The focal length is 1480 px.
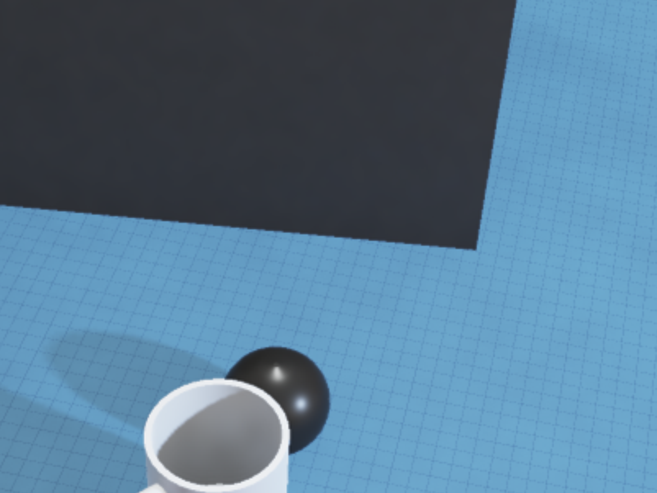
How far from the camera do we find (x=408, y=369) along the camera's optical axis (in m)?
0.820

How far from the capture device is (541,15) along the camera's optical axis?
42.07 inches

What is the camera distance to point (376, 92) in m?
0.814

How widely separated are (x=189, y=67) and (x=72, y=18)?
2.58 inches

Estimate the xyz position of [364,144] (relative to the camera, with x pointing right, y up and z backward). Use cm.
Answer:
(2.0, 5.8, -84.1)

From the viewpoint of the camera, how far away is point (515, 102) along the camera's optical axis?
99.5 centimetres

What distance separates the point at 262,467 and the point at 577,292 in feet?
0.791

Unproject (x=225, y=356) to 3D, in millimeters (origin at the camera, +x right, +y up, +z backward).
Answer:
(-57, -61, -821)

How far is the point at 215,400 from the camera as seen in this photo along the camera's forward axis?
27.85 inches

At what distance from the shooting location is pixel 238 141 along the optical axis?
847 millimetres

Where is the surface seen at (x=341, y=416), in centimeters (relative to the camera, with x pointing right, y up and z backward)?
(0.7, -9.1, -79.4)

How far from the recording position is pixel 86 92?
0.833m

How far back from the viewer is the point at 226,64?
81.0 cm

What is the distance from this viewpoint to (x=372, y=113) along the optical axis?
0.824m
